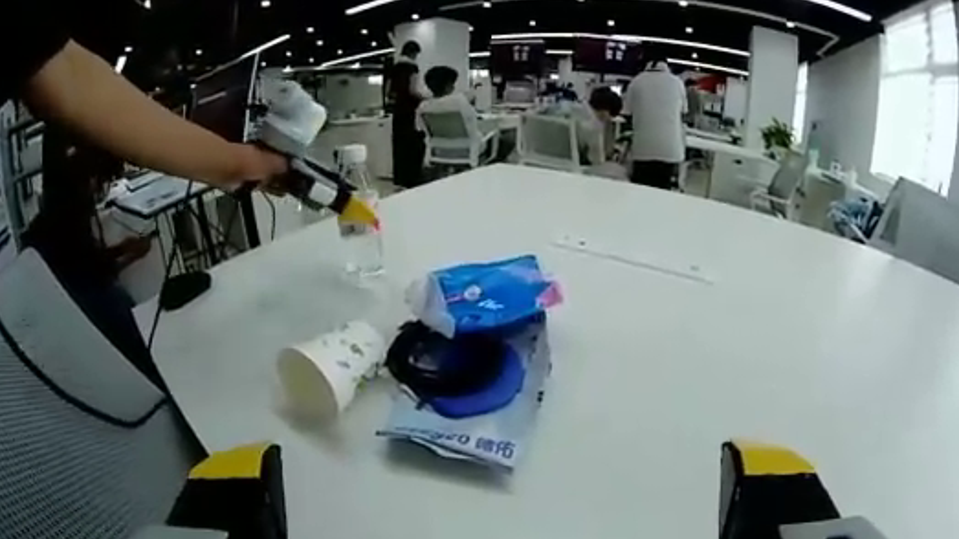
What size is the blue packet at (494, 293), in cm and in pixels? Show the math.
Physical size ≈ 14.6 cm
Edge pixels: (412, 307), (557, 284)
Size in the image = √((557 - 412)² + (307 - 284)²) = 147 px
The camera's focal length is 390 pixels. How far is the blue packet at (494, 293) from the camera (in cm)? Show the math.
Depth = focal length × physical size / size in the image = 390 × 14.6 / 147 = 38.7 cm
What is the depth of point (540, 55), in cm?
333.0
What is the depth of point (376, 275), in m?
0.537
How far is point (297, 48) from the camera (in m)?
4.824
